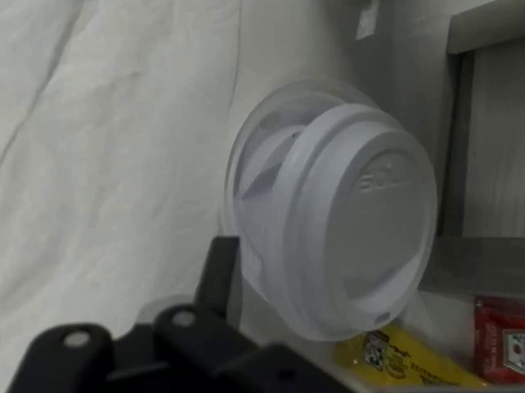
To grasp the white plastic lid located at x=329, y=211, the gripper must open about 3 inches.
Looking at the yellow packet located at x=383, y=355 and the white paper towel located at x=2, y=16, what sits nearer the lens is the white paper towel.
